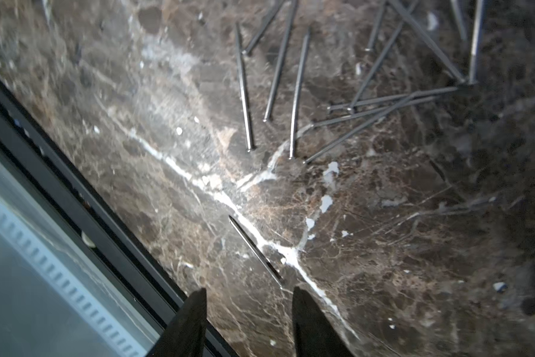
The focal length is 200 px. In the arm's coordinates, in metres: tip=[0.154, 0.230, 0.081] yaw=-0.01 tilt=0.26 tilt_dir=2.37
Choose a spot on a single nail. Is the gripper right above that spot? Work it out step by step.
Single nail: at (255, 250)
Going straight down, the gripper lands at: (265, 224)
Error right in the picture ≈ -0.008 m
Error up in the picture ≈ -0.024 m
Picture right, in the arm's axes = (cos(yaw), sin(yaw)) = (cos(-0.01), sin(-0.01)) = (1.000, -0.010)
Picture up, in the arm's axes = (-sin(yaw), cos(yaw)) = (0.010, 1.000)
Move = error right × picture right + error up × picture up = -0.008 × (1.000, -0.010) + (-0.024) × (0.010, 1.000) = (-0.008, -0.024) m
New position = tip + move = (0.154, 0.230) + (-0.008, -0.024) = (0.146, 0.206) m
Length of the move = √((-0.008)² + (-0.024)²) = 0.025 m
Lined up (within 0.02 m)? 0.025 ≥ 0.02, so no
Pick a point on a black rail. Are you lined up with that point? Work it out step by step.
Black rail: at (72, 191)
Going straight down, the gripper lands at: (265, 224)
Error right in the picture ≈ -0.181 m
Error up in the picture ≈ 0.015 m
Picture right, in the arm's axes = (cos(yaw), sin(yaw)) = (cos(-0.01), sin(-0.01)) = (1.000, -0.010)
Picture up, in the arm's axes = (-sin(yaw), cos(yaw)) = (0.010, 1.000)
Move = error right × picture right + error up × picture up = -0.181 × (1.000, -0.010) + 0.015 × (0.010, 1.000) = (-0.181, 0.017) m
New position = tip + move = (0.154, 0.230) + (-0.181, 0.017) = (-0.027, 0.247) m
Length of the move = √((-0.181)² + 0.017²) = 0.182 m
Lined up (within 0.02 m)? 0.182 ≥ 0.02, so no
